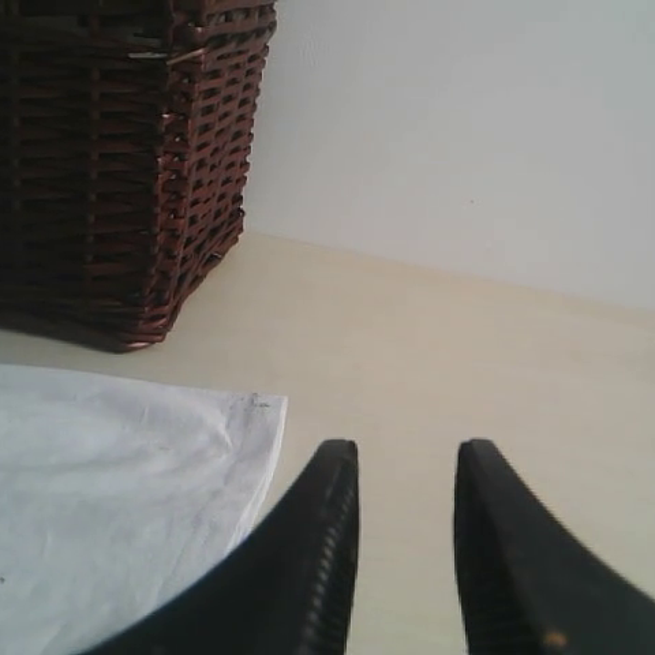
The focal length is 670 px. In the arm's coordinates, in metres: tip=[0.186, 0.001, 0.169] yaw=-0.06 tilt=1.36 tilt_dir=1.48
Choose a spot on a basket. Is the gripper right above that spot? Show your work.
Basket: at (113, 105)
Going straight down, the gripper lands: below the picture
Offset right in the picture ≈ -0.154 m
Offset up in the picture ≈ 0.297 m
Picture right, in the arm's axes = (cos(yaw), sin(yaw)) = (cos(-0.06), sin(-0.06)) = (0.998, -0.060)
Picture up, in the arm's axes = (-sin(yaw), cos(yaw)) = (0.060, 0.998)
Move = offset right × picture right + offset up × picture up = -0.154 × (0.998, -0.060) + 0.297 × (0.060, 0.998) = (-0.136, 0.306) m
Target = tip + move = (0.186, 0.001) + (-0.136, 0.306) = (0.050, 0.307) m
Distance to move = √((-0.136)² + 0.306²) = 0.335 m
Lined up (within 0.02 m)? 0.335 ≥ 0.02, so no
